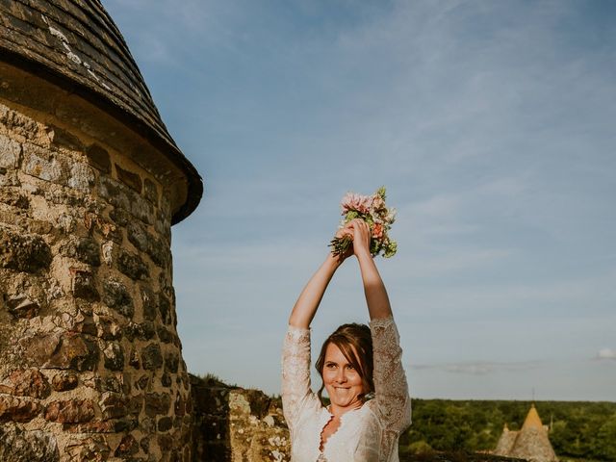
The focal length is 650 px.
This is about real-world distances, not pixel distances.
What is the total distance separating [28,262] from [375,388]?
2.32 m

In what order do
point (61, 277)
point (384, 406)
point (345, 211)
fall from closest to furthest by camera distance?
point (384, 406) < point (345, 211) < point (61, 277)

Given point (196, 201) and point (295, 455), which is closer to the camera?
point (295, 455)

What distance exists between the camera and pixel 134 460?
4297mm

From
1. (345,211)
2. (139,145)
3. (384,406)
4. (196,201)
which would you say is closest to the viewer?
(384,406)

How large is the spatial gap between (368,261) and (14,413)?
2.21 metres

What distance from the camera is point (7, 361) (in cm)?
356

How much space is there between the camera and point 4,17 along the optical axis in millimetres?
4020

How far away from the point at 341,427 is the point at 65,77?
8.97 feet

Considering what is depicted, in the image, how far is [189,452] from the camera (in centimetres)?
557

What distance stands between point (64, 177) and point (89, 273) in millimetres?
632

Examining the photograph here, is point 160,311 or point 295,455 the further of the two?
point 160,311

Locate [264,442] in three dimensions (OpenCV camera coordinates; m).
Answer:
(-0.41, 1.97, 6.10)

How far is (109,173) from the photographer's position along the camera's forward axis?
15.0 feet

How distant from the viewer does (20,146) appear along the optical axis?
392cm

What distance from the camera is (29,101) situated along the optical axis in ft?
13.2

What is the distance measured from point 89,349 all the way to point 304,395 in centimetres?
186

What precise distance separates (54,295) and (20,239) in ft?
1.26

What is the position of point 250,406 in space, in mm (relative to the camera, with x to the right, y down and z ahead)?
(-544, 1670, 6215)

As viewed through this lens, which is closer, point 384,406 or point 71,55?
point 384,406

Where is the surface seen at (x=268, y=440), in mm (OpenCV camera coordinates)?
(-372, 1951, 6094)

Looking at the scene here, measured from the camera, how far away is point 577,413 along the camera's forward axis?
236ft

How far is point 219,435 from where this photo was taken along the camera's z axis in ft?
20.2
